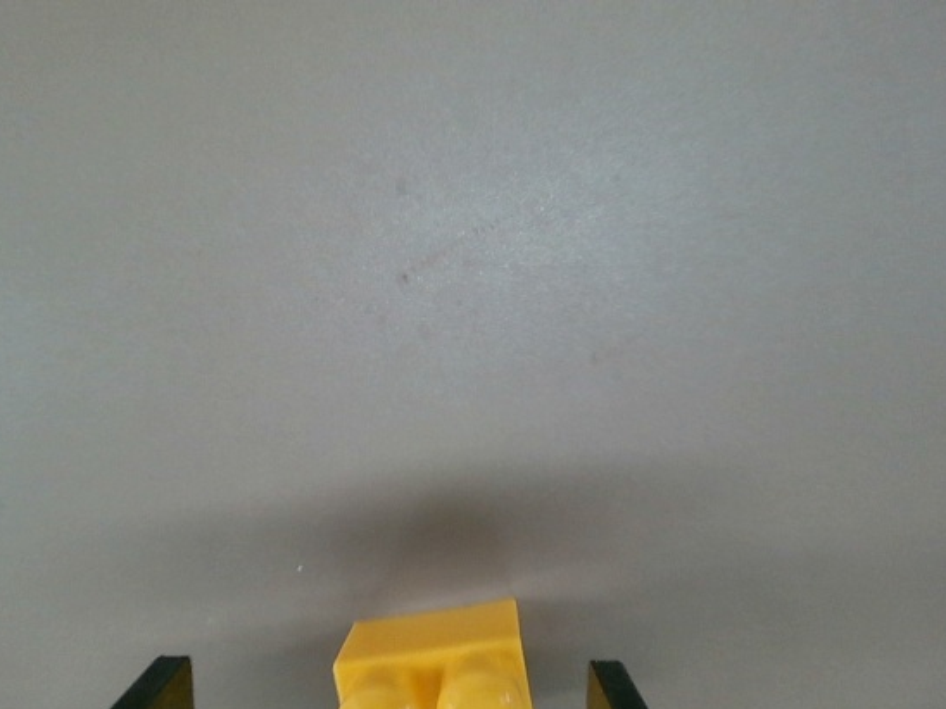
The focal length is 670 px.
Please give the three-axis offset from the jaws to the yellow block.
1: right: 0.8 centimetres; up: 2.4 centimetres; forward: 4.9 centimetres
2: right: 0.8 centimetres; down: 2.4 centimetres; forward: 4.9 centimetres
-> 2: right: 0.8 centimetres; down: 2.4 centimetres; forward: 4.9 centimetres
